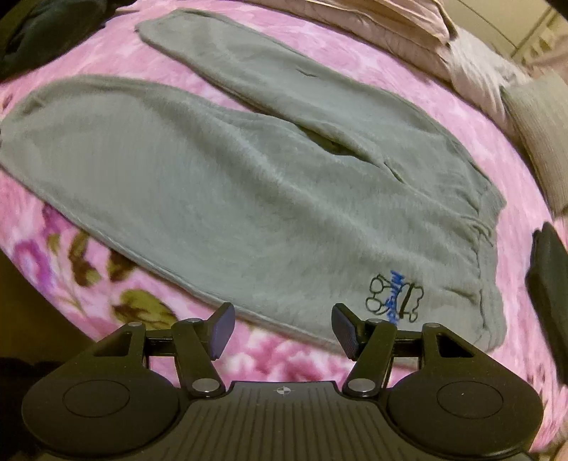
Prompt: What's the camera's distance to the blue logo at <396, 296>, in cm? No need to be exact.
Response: 25cm

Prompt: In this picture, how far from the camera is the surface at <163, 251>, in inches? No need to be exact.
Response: 9in

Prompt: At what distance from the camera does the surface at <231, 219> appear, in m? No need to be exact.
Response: 0.26m

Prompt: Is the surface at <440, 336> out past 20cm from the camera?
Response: no

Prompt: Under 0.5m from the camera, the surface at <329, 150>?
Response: yes

